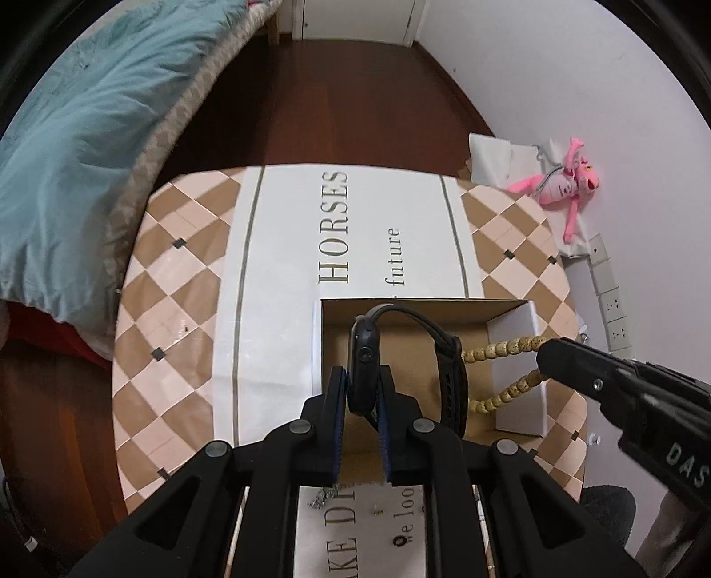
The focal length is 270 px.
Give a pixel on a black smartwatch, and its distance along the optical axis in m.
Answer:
(367,356), 0.097 m

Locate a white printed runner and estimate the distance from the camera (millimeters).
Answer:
[285, 250], 258 millimeters

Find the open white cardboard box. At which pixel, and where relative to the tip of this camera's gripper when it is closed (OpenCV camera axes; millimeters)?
(317, 338), offset (-24, -13, 35)

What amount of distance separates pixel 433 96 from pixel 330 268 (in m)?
1.494

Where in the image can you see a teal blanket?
(81, 133)

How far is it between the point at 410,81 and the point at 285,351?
5.476 ft

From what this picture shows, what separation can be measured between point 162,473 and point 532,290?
0.453 meters

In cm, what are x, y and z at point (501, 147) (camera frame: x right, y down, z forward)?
(48.8, -52.3, 71.9)

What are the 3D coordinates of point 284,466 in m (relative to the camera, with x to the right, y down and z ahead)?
(-0.019, 0.043, 0.061)

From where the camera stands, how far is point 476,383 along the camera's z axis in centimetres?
24.0

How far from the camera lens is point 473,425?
0.740ft

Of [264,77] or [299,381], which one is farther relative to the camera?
[264,77]

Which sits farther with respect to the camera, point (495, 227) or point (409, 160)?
point (409, 160)

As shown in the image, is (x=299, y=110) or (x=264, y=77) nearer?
(x=299, y=110)

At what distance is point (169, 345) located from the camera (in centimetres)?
21.2

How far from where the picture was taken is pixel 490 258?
0.289 m

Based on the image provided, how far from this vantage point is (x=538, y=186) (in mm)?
622

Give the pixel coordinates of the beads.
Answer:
[501,346]

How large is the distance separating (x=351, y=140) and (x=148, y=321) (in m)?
0.982

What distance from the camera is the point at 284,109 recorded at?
95.5cm

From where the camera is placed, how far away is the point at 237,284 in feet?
0.789

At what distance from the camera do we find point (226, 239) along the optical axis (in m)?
0.253

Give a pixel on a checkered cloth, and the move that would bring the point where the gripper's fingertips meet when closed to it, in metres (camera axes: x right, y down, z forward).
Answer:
(177, 276), offset (-0.183, -0.061, 0.103)
